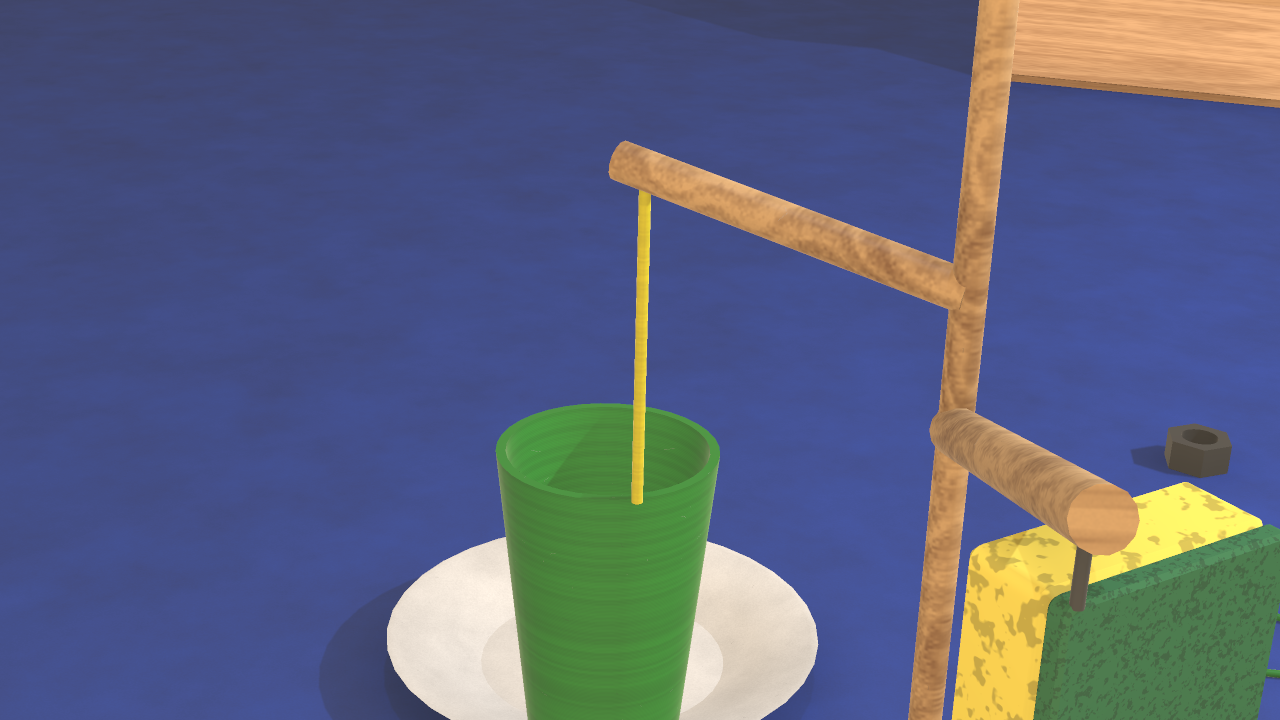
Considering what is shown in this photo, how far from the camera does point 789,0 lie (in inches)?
87.92

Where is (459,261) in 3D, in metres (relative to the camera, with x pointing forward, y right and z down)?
(1.257, -0.132, -0.072)

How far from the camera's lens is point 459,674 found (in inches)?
28.98

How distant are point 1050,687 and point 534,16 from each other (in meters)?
1.848

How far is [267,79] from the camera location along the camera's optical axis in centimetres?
176.3

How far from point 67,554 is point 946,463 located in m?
0.548

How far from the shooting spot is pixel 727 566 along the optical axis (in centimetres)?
81.2

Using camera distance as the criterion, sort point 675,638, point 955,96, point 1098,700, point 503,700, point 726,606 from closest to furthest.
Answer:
point 1098,700, point 675,638, point 503,700, point 726,606, point 955,96

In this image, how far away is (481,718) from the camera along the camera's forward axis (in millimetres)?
695

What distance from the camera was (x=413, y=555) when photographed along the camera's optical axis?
0.850 m

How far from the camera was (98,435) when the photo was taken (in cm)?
96.8

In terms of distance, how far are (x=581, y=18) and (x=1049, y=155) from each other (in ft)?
2.388

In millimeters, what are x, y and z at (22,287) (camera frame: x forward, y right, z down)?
(1185, -427, -50)

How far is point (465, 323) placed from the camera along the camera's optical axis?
1142 mm

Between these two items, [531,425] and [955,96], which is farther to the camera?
[955,96]

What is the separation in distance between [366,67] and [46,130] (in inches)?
14.80

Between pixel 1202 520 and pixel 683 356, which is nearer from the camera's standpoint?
pixel 1202 520
